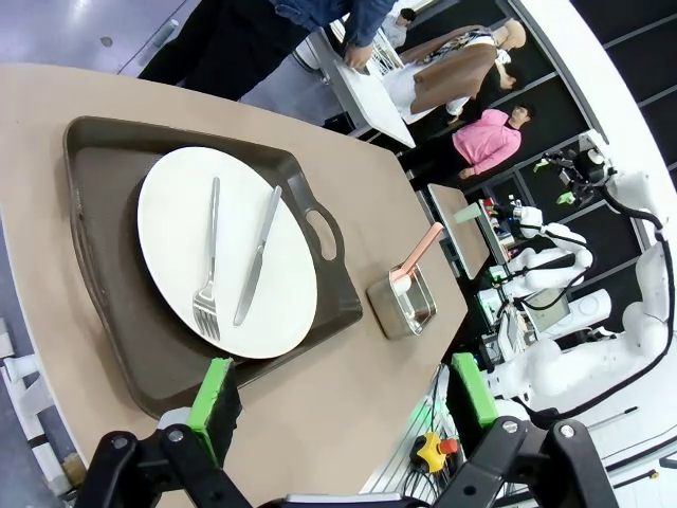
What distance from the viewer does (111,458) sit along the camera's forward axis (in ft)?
0.258

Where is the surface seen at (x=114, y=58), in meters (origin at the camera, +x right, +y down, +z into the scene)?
(-1.051, -0.951, 1.430)

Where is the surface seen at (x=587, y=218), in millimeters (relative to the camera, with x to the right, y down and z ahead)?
(2962, -489, 3860)

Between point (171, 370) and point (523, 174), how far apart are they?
470.5 cm

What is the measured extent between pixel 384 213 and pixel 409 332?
1.210ft

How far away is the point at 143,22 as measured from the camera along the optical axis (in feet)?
5.439

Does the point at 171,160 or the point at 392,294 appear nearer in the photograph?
the point at 171,160

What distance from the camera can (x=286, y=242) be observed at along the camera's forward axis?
503 millimetres

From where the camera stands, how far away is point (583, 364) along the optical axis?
2.879 feet

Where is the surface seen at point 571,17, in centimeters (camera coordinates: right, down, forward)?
(267.4, -276.0, 316.1)

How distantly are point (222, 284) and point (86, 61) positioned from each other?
1595mm

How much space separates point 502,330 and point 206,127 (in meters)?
2.188

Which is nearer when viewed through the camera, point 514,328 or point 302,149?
point 302,149

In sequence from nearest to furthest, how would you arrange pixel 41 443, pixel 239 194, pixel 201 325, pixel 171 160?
pixel 201 325 → pixel 171 160 → pixel 239 194 → pixel 41 443

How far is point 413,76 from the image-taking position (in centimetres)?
190.4

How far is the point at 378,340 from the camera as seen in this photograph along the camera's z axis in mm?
639

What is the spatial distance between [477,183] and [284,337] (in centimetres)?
462.3

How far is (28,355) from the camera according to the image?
32.34 inches

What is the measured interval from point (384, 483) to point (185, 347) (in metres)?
0.605

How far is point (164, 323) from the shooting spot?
12.80 inches

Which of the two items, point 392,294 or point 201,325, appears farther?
point 392,294

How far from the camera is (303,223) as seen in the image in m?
0.584

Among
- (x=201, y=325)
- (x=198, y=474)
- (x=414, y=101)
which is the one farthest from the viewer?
(x=414, y=101)
